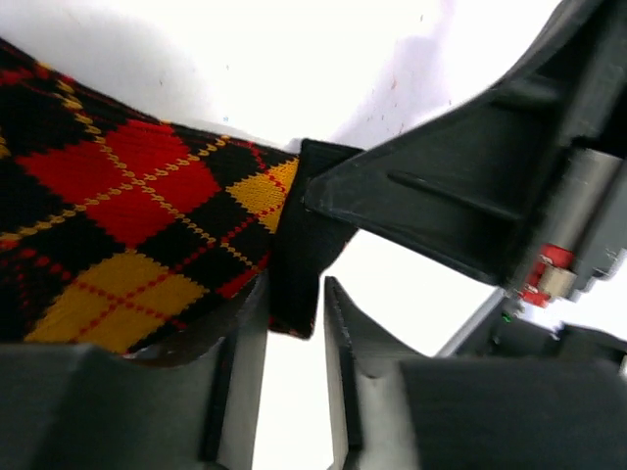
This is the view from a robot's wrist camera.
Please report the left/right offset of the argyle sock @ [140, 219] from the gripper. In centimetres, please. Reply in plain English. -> The sideways correction needed to align the end effector with the argyle sock @ [140, 219] is 4.7 cm left.
